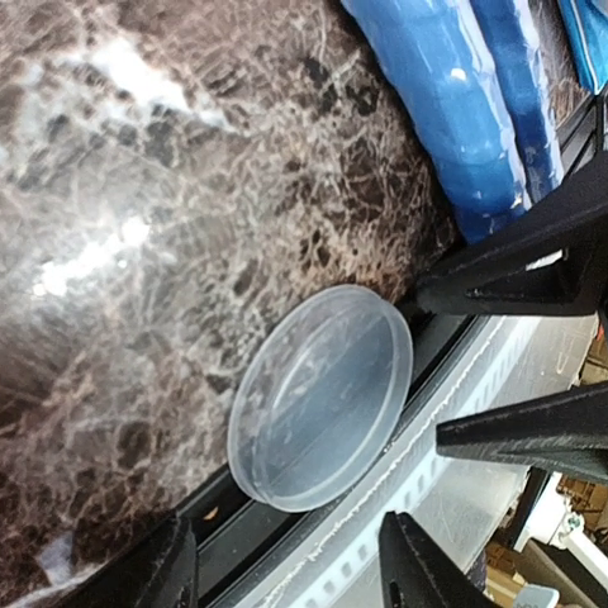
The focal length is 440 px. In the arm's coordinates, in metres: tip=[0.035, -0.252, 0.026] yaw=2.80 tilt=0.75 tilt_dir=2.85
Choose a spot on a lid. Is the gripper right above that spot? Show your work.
Lid: at (322, 392)
Going straight down, the gripper lands at: (247, 502)
Gap right in the picture ≈ 0.028 m
Gap up in the picture ≈ 0.020 m
Picture right, in the arm's axes = (cos(yaw), sin(yaw)) = (cos(2.80), sin(2.80)) = (-0.942, 0.335)
Picture up, in the arm's axes = (-sin(yaw), cos(yaw)) = (-0.335, -0.942)
Move = gap right · picture right + gap up · picture up = 0.028 · (-0.942, 0.335) + 0.020 · (-0.335, -0.942) = (-0.033, -0.009) m
Target = tip + move = (0.035, -0.252) + (-0.033, -0.009) = (0.002, -0.261) m
Length of the move = √((-0.033)² + (-0.009)²) = 0.034 m
Lined up (within 0.02 m)? 0.034 ≥ 0.02, so no
